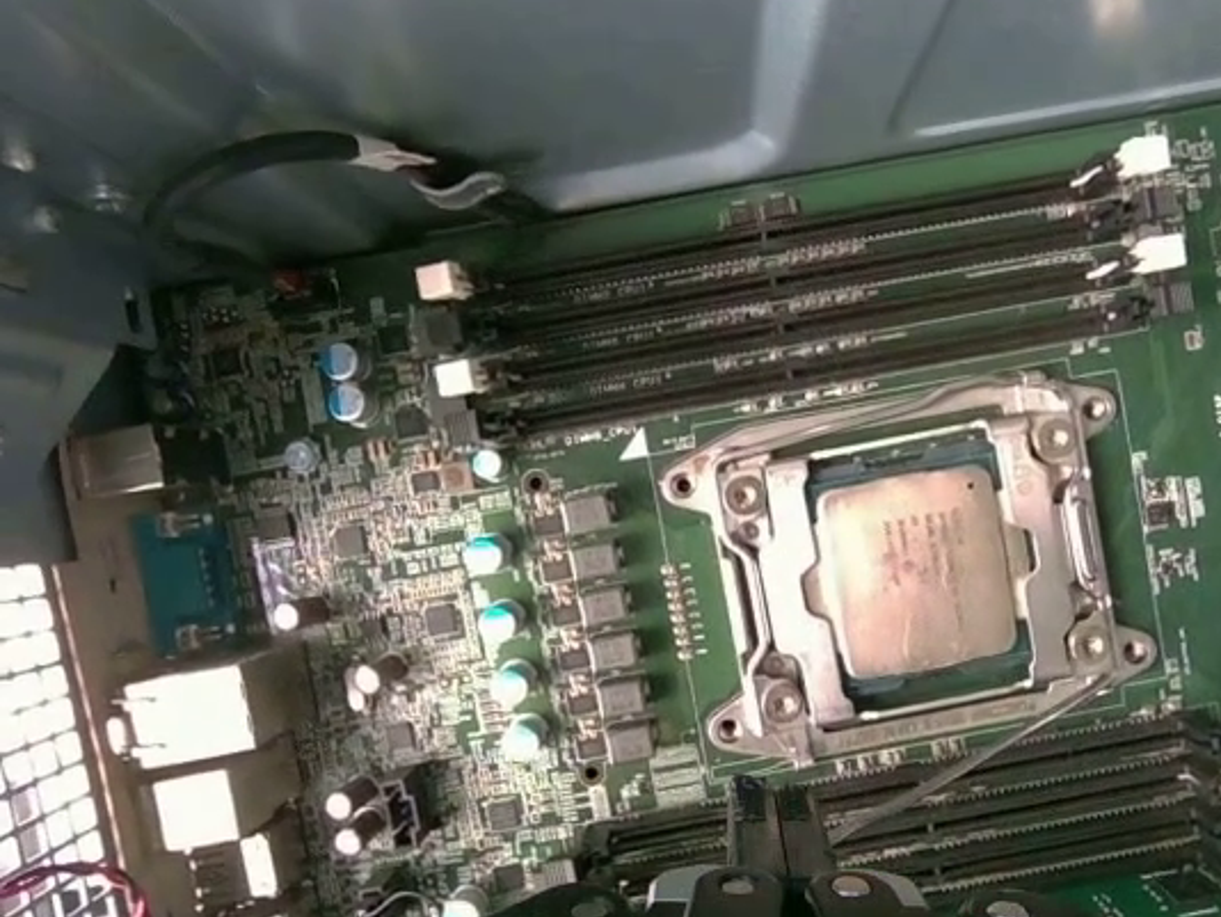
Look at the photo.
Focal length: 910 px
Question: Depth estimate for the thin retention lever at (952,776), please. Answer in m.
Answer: Around 0.21 m.

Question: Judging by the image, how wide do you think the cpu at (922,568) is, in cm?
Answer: Close to 4 cm.

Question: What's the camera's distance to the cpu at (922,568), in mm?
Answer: It's roughly 199 mm from the lens.

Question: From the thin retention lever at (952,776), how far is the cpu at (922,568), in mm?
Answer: Close to 49 mm.

